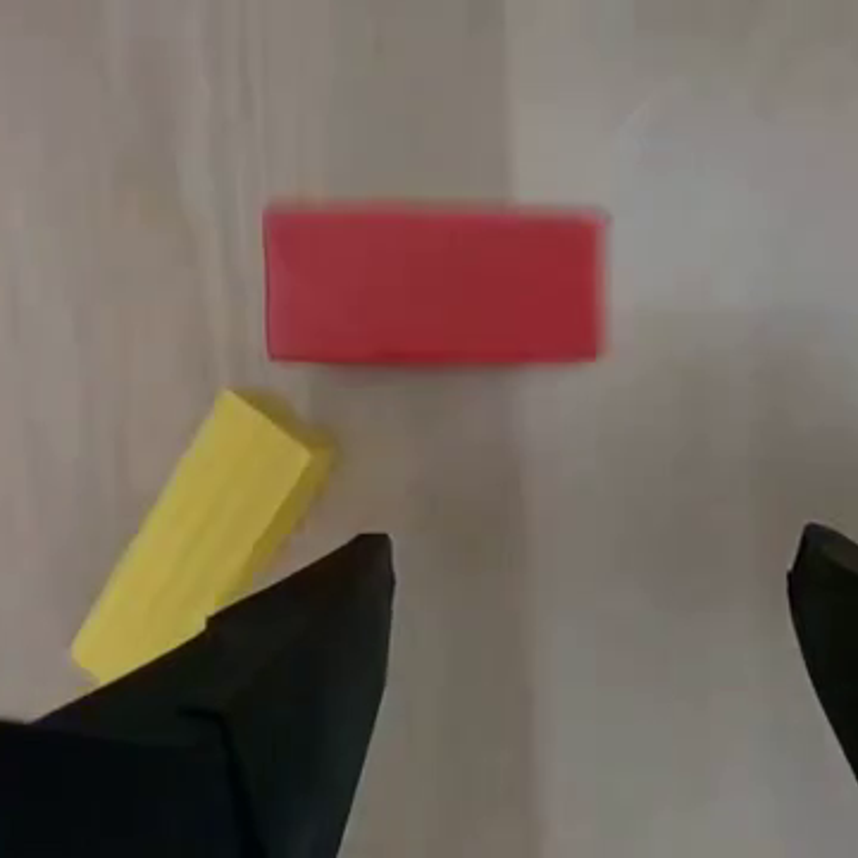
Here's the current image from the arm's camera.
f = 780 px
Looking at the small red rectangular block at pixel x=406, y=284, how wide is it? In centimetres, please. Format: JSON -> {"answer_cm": 3.0}
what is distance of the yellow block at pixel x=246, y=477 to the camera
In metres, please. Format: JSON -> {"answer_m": 0.159}
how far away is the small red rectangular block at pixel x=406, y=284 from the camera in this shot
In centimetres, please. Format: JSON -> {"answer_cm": 14.9}
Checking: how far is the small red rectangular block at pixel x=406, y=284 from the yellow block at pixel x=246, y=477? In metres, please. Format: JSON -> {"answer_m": 0.052}
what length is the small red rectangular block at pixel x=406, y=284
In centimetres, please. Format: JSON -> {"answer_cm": 6.4}
